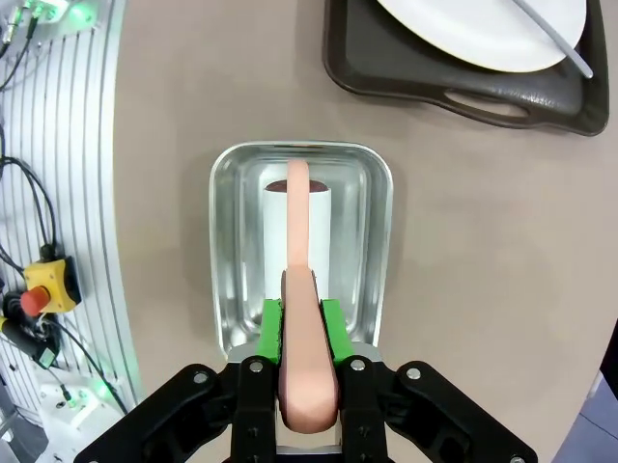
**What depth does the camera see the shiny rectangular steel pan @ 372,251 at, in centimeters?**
The depth is 27.0cm.

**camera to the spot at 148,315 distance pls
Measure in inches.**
It's roughly 12.9in from the lens.

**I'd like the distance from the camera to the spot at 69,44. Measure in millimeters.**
It's about 389mm away.

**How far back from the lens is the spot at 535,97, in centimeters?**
26.5cm, roughly.

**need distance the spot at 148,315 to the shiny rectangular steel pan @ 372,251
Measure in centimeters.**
23.2cm or so.

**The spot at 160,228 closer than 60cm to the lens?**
Yes.

